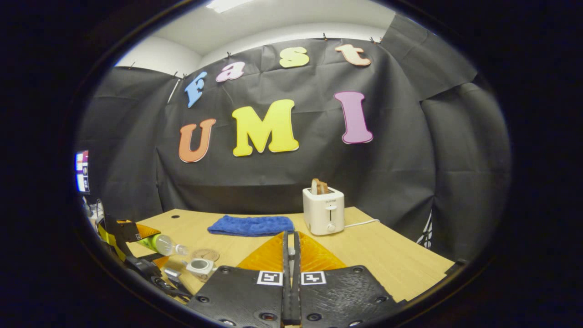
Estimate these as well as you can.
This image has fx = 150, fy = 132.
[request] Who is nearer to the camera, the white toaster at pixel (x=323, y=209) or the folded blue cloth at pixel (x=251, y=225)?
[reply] the white toaster
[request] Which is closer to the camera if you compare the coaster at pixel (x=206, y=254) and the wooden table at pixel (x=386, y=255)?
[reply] the wooden table
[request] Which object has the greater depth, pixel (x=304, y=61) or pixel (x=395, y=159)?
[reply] pixel (x=304, y=61)
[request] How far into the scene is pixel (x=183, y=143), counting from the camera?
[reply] 77.5cm
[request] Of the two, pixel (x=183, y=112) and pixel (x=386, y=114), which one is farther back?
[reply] pixel (x=183, y=112)
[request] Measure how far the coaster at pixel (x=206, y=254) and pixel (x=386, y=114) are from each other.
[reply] 96.6cm
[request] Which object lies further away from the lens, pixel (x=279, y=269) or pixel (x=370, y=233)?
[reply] pixel (x=370, y=233)
